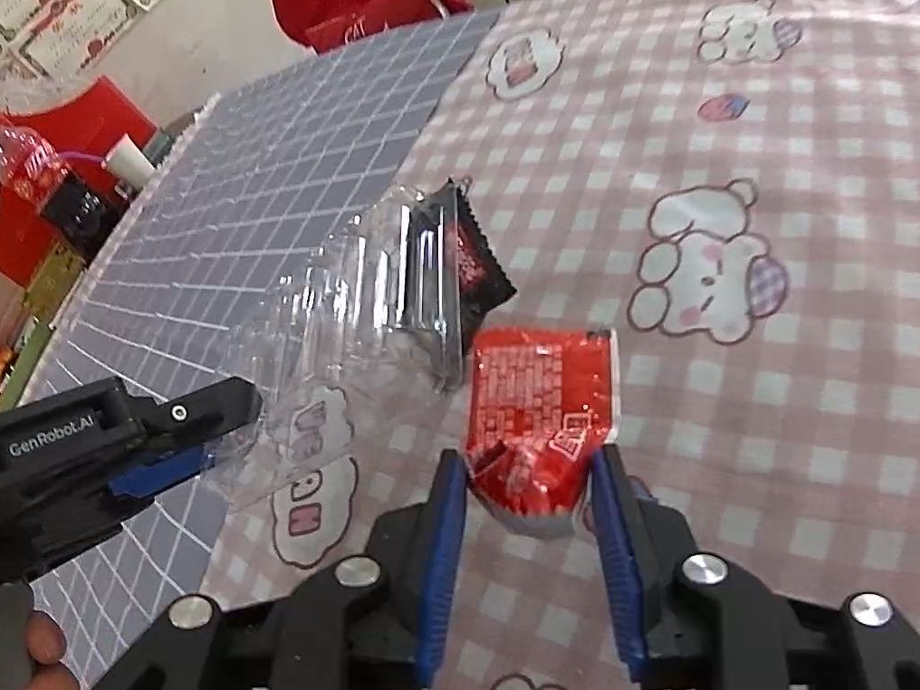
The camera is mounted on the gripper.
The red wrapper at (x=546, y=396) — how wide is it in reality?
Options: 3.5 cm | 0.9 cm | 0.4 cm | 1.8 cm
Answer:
3.5 cm
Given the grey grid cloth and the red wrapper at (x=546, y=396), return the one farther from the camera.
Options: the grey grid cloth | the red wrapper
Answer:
the grey grid cloth
